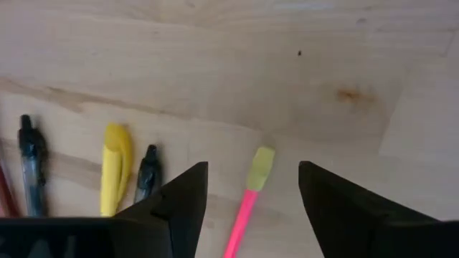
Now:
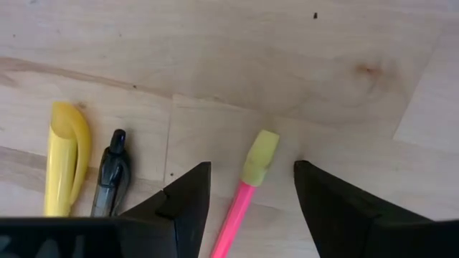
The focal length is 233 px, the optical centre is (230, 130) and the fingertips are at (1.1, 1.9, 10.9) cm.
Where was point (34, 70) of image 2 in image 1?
[93, 101]
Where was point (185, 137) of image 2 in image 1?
[201, 150]
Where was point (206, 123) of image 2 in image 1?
[216, 139]
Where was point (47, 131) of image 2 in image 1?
[102, 146]
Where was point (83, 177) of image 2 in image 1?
[126, 181]
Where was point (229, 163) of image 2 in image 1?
[236, 172]
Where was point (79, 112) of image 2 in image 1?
[124, 131]
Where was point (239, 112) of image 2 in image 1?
[241, 130]
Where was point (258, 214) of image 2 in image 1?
[263, 216]
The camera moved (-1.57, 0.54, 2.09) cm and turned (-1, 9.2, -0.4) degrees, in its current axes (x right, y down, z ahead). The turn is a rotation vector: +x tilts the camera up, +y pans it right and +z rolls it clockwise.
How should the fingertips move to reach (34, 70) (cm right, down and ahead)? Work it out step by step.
Same point in image 1: (93, 101)
Lens distortion: small
With the camera's turn undone = (93, 101) rotated by (1, -9.2, 0.4) degrees = (37, 92)
Shift in y = 92 - 70 = 22 px
Pixels from centre = 92 - 130 = -38 px
Depth = (focal length * move down - pixels from centre * move ahead) / shift = (233 * 0.54 - (-38) * 2.09) / 22 = (125.82 - (-79.42)) / 22 = 205.24 / 22 = 9.3 cm
Right of the camera = (x - centre x) * depth / focal length = (34 - 230) * 9.3 / 233 = -7.8 cm
Down from the camera = (y - centre y) * depth / focal length = (70 - 130) * 9.3 / 233 = -2.4 cm
Offset = (right, down, depth) - fingertips = (-7.8, -2.4, 9.3) - (1.1, 1.9, 10.9) = (-8.9, -4.3, -1.6) cm
Is that point where the fingertips would close? no
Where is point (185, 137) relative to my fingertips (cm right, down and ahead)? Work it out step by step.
Same point in image 1: (201, 150)
Lens distortion: small
With the camera's turn undone = (201, 150) rotated by (1, -9.2, 0.4) degrees = (162, 146)
Shift in x = 162 - 185 = -23 px
Pixels from centre = 162 - 230 = -68 px
Depth = (focal length * move right - pixels from centre * move ahead) / shift = (233 * (-1.57) - (-68) * 2.09) / (-23) = (-365.81 - (-142.12)) / (-23) = -223.69 / (-23) = 9.7 cm
Right of the camera = (x - centre x) * depth / focal length = (185 - 230) * 9.7 / 233 = -1.9 cm
Down from the camera = (y - centre y) * depth / focal length = (137 - 130) * 9.7 / 233 = 0.3 cm
Offset = (right, down, depth) - fingertips = (-1.9, 0.3, 9.7) - (1.1, 1.9, 10.9) = (-3.0, -1.6, -1.2) cm
Is that point where the fingertips would close? no
